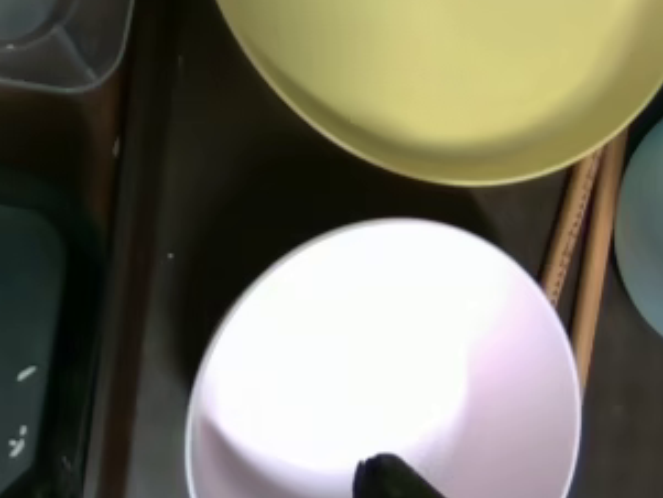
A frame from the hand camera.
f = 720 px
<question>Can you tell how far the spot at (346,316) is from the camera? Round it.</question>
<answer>Roughly 24 cm</answer>
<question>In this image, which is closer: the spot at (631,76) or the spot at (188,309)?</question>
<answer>The spot at (188,309)</answer>
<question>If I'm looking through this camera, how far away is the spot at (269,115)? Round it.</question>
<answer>Roughly 24 cm</answer>
